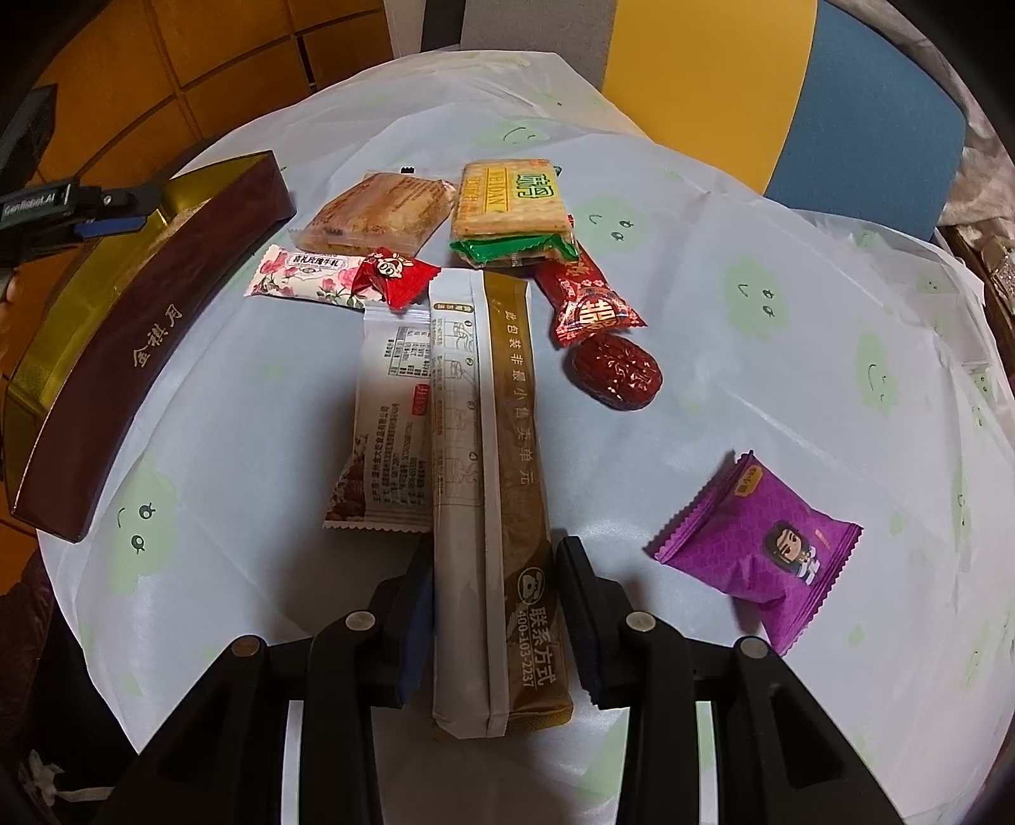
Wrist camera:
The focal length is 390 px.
### From the camera's view, to catch the floral nougat before it topples sideways into the purple packet located at (x=754, y=545), put the support on its right or left side?
(a) left
(b) right
(b)

### Would it be a mistake to describe the red date as being to the right of the floral nougat in this photo?
(a) no
(b) yes
(a)

### If this photo were mirrored horizontally, would the pastry appear to the left or right of the purple packet located at (x=754, y=545)?
(a) left
(b) right
(b)

### To bring the pastry into the middle of the view after focusing on the red date, should I tell the operator to pan left or right?
(a) right
(b) left
(b)

### Suppose the floral nougat and the purple packet located at (x=754, y=545) were aligned directly in front of the lens, one behind the other. Which would hide the other, the purple packet located at (x=754, y=545) or the floral nougat?
(a) the purple packet
(b) the floral nougat
(a)

### Where would you grab the pale cloth located at (x=792, y=285), its left or right side, to pull it out toward the nearest side edge of the image?
(a) right
(b) left
(a)

